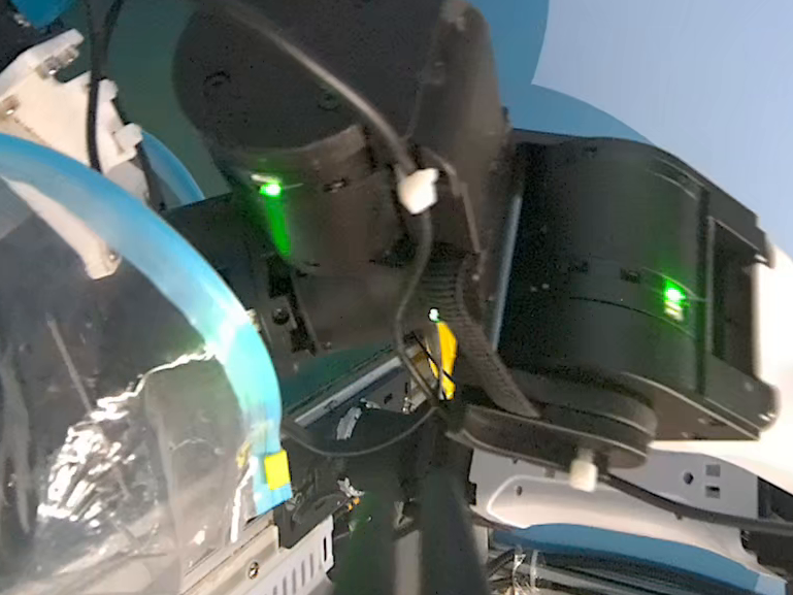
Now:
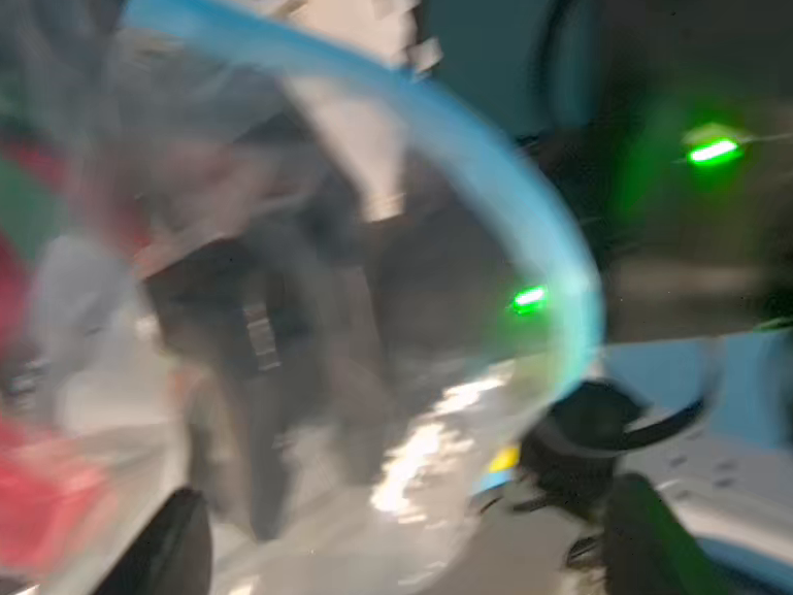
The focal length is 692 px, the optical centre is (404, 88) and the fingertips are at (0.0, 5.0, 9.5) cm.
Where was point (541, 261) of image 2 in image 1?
[177, 294]
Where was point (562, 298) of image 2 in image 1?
[203, 321]
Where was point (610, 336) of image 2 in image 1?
[297, 349]
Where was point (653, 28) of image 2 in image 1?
[209, 104]
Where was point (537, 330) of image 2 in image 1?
[190, 349]
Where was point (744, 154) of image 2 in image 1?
[289, 187]
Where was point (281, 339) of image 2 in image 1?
out of view
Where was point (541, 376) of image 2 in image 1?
[204, 387]
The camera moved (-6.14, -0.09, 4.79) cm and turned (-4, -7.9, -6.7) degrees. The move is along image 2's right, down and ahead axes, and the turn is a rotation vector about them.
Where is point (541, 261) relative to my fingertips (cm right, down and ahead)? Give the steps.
Same point in image 1: (177, 294)
Lens distortion: small
Without the rotation = (177, 294) rotated by (4, 7.9, 6.7) degrees = (263, 215)
Shift in x = 263 − 541 = -278 px
Pixels from centre = 263 − 404 = -141 px
Depth = (focal length × move right − pixels from centre × move ahead) / shift = (692 × (-6.14) − (-141) × 4.79) / (-278) = (-4248.88 − (-675.39)) / (-278) = -3573.49 / (-278) = 12.9 cm
Right of the camera ≈ 2.6 cm
Down from the camera ≈ 3.0 cm
Offset = (right, down, depth) − fingertips = (2.6, 3.0, 12.9) − (0.0, 5.0, 9.5) = (2.6, -2.0, 3.4) cm
Between the fingers? no
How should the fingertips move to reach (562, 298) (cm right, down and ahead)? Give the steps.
Same point in image 1: (203, 321)
Lens distortion: small
Without the rotation = (203, 321) rotated by (4, 7.9, 6.7) degrees = (284, 244)
Shift in x = 284 − 562 = -278 px
Pixels from centre = 284 − 404 = -120 px
Depth = (focal length × move right − pixels from centre × move ahead) / shift = (692 × (-6.14) − (-120) × 4.79) / (-278) = (-4248.88 − (-574.8)) / (-278) = -3674.08 / (-278) = 13.2 cm
Right of the camera ≈ 3.0 cm
Down from the camera ≈ 3.7 cm
Offset = (right, down, depth) − fingertips = (3.0, 3.7, 13.2) − (0.0, 5.0, 9.5) = (3.0, -1.3, 3.7) cm
Between the fingers? no
